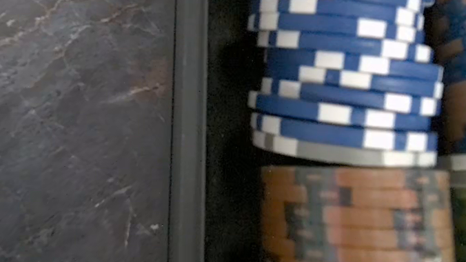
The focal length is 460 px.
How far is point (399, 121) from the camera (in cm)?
8.9
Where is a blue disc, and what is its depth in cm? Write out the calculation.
Position in the image: (355, 138)
Opposite edges: (252, 124), (435, 145)
Apparent size = sqrt((435 - 252)^2 + (145 - 124)^2) = 184 px
Physical size ≈ 3.6 cm
Depth = focal length * physical size / apparent size = 460 * 3.6 / 184 = 9.0 cm
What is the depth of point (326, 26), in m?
0.093
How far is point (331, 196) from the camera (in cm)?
8.6
